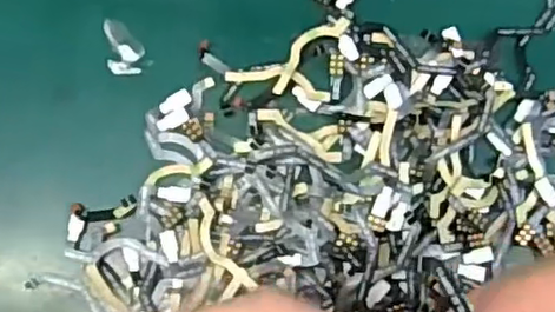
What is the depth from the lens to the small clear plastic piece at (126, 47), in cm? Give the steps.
Edges: (119, 21), (119, 76)
Real size parallel to the image plane ≈ 1.9 cm
Apparent size = 76 − 21 = 55 px
Focal length ≈ 740 px
Depth = focal length × real size ÷ apparent size = 740 × 1.9 ÷ 55 = 25.6 cm
